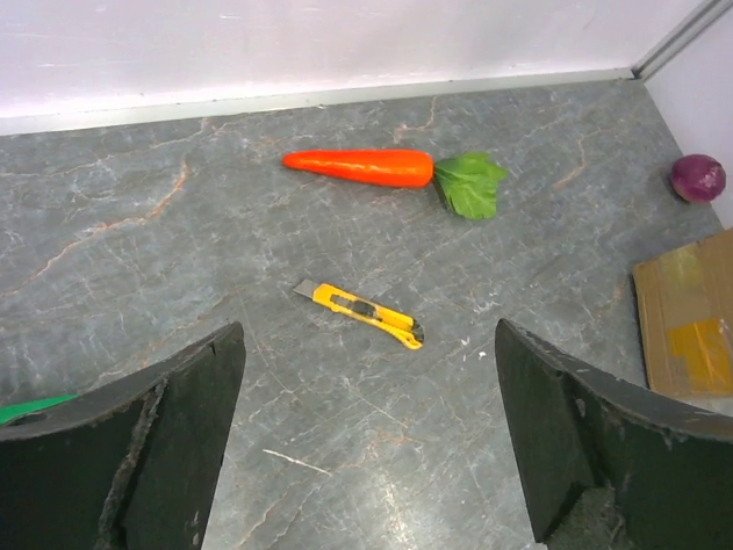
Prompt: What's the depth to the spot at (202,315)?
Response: 45cm or so.

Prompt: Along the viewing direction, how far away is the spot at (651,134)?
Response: Looks like 73cm.

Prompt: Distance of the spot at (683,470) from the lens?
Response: 6cm or so.

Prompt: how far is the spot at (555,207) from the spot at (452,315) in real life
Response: I'd say 24cm.

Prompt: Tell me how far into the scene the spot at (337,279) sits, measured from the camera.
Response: Roughly 50cm from the viewpoint.

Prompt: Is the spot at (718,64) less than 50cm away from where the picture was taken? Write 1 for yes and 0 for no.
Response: 0

